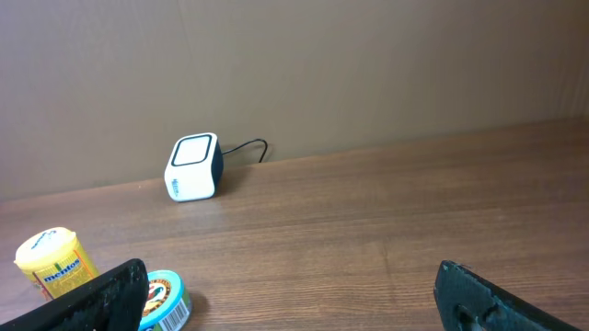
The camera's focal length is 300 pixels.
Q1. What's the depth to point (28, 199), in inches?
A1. Estimated at 27.7 inches.

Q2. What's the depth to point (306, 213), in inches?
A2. Estimated at 17.5 inches.

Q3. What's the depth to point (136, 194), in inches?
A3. Estimated at 24.2 inches.

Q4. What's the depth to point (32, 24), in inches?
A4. Estimated at 22.3 inches.

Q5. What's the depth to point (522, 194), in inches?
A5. Estimated at 15.5 inches.

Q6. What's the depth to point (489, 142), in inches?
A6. Estimated at 21.4 inches.

